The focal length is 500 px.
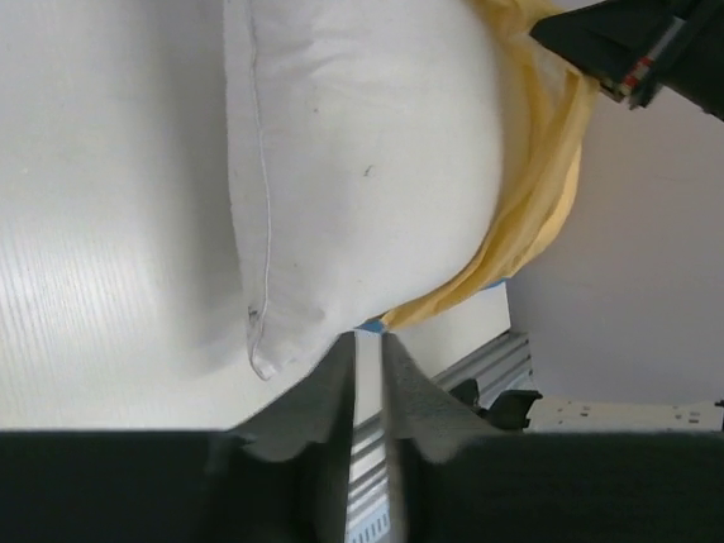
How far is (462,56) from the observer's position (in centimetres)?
40.0

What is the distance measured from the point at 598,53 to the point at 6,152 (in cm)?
41.4

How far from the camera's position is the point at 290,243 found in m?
0.328

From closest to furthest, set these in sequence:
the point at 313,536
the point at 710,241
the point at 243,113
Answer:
1. the point at 313,536
2. the point at 243,113
3. the point at 710,241

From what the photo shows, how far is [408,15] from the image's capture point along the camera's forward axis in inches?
14.78

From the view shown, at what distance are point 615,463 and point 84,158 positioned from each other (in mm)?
411

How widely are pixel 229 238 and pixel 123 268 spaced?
0.324 feet

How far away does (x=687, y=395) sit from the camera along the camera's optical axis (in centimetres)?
75.2

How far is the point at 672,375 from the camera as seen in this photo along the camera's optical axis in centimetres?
76.1

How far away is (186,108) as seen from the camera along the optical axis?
16.79 inches

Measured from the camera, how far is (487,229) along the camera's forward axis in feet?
1.429

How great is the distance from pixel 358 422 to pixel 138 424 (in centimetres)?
25.9

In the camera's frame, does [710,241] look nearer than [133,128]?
No

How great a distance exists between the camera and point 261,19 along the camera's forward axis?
1.075 ft

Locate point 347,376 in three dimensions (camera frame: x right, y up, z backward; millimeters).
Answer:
(-3, -24, -115)

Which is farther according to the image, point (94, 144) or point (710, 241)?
point (710, 241)

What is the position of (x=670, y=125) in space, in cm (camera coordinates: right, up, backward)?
(44.9, 21.2, -71.3)

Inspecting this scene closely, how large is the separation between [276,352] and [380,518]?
385 mm

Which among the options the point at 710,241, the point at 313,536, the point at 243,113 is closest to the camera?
the point at 313,536

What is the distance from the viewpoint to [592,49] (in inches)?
14.12

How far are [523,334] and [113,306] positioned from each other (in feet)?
2.389

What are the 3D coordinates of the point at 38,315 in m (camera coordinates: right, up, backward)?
(-0.223, -0.031, -0.343)
